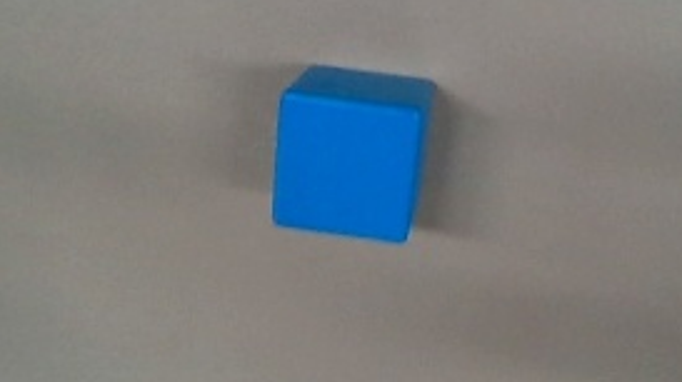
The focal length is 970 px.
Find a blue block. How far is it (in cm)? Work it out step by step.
Position in the image: (350, 138)
Endpoints: (338, 234), (361, 73)
Size in pixels = √((361 − 338)² + (234 − 73)²) = 163 px
Real size ≈ 5.9 cm
Depth = focal length × real size / size in pixels = 970 × 5.9 / 163 = 35.1 cm
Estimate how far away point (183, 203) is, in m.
0.400
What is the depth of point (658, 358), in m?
0.398
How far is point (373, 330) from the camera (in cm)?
40.9
